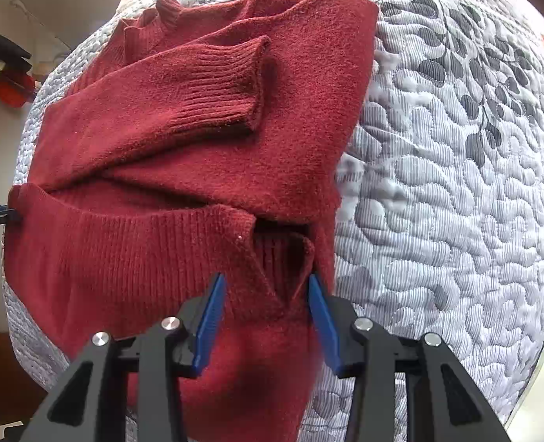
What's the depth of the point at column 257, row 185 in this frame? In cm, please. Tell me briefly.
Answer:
Approximately 12.6 centimetres.
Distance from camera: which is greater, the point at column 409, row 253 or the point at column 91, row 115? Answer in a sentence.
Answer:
That's the point at column 91, row 115.
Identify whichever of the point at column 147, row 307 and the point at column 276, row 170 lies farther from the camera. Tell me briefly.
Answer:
The point at column 147, row 307, by depth.
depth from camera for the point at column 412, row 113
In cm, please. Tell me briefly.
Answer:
Maybe 12.5 centimetres.
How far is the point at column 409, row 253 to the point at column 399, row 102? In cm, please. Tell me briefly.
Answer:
Roughly 9.5 centimetres in a straight line.
